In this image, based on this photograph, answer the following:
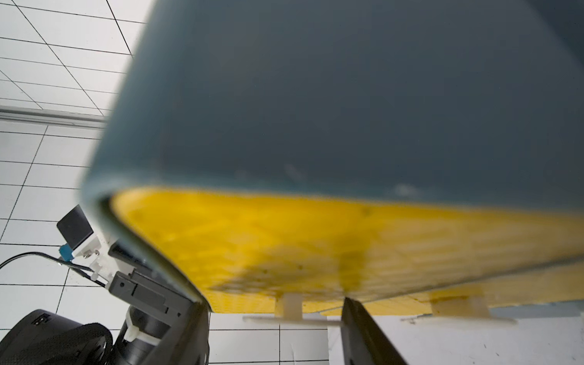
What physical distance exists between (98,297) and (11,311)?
0.580 feet

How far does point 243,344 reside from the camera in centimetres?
61.1

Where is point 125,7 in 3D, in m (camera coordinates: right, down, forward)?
(-0.285, -0.277, 0.406)

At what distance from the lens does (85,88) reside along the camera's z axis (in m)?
0.583

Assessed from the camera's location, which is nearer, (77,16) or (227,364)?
(77,16)

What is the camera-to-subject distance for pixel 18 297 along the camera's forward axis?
0.551 m

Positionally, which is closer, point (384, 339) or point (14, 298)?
point (384, 339)

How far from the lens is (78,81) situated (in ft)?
1.840

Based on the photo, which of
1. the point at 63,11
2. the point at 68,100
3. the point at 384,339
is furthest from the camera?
the point at 68,100

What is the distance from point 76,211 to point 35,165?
67.5 cm

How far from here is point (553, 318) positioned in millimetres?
191

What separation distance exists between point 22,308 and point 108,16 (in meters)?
0.615

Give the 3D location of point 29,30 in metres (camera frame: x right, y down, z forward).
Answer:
(-0.498, -0.267, 0.439)

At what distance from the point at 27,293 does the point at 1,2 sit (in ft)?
1.833

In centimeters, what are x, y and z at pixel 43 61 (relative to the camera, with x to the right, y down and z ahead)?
(-53.6, -24.3, 50.5)

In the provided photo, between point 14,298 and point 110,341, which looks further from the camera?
point 14,298

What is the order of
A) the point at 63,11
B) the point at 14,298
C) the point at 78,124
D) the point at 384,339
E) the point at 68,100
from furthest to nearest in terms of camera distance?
the point at 78,124, the point at 68,100, the point at 14,298, the point at 63,11, the point at 384,339

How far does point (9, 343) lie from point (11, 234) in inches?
24.70

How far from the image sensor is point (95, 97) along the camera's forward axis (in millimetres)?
610

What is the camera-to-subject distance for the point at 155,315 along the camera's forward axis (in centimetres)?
17.9

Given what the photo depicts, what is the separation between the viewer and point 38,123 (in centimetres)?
68.8

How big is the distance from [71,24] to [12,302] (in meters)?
0.576

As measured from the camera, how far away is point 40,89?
0.585 meters
